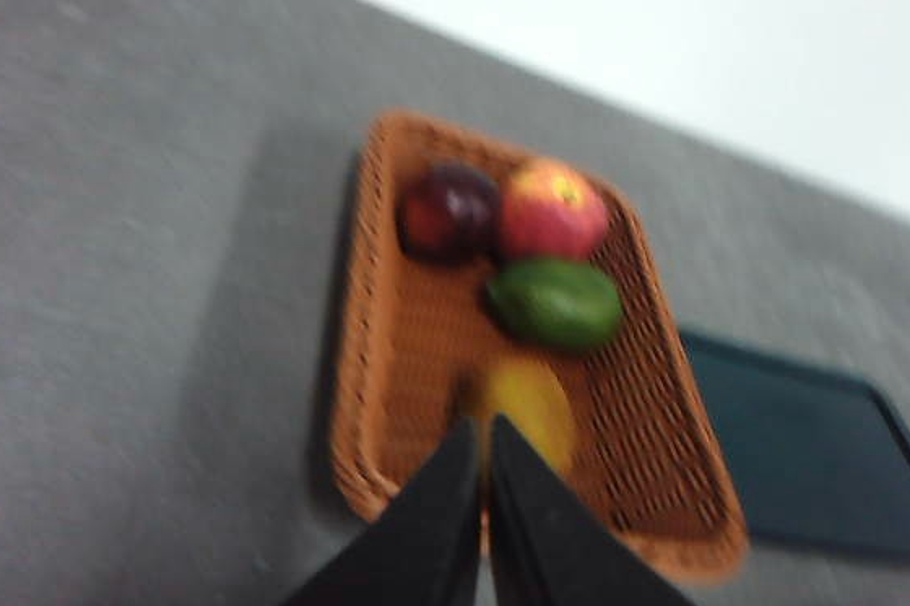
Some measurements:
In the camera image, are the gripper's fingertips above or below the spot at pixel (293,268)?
below
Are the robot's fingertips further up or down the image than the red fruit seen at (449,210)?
down
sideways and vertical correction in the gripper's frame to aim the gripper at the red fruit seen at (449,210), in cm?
left 2.2; down 4.9
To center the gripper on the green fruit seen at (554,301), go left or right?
right
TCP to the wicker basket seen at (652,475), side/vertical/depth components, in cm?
right 8.5; down 16.6; forward 21.4
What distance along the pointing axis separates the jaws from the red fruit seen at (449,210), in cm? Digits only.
30.0
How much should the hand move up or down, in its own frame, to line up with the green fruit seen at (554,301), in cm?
down 9.6
